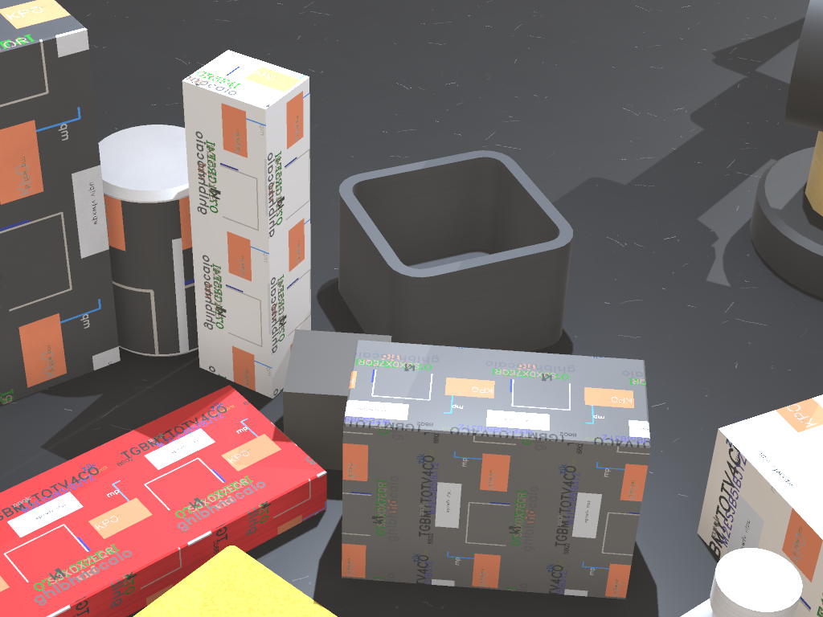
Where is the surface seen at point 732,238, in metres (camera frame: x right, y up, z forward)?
(0.201, 0.044, 0.996)

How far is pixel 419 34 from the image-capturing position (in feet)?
3.931

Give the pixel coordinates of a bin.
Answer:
(449, 230)

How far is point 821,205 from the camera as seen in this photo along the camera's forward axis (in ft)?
3.126

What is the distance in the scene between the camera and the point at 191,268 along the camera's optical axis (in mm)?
850

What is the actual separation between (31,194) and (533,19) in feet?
1.789

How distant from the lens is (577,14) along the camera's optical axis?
1.233 m

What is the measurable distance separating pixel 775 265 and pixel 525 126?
0.721 ft

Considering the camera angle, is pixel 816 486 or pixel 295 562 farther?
pixel 295 562

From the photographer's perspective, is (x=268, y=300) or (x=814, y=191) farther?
(x=814, y=191)

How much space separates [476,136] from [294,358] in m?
0.326

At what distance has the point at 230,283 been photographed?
827mm

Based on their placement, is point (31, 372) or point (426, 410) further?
point (31, 372)

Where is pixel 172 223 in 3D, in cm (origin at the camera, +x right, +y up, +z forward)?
(-12.4, 4.4, 82.8)

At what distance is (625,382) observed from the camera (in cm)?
72.7

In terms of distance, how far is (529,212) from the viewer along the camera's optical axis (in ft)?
2.979

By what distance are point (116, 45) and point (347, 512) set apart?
557mm

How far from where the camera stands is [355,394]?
71.3cm
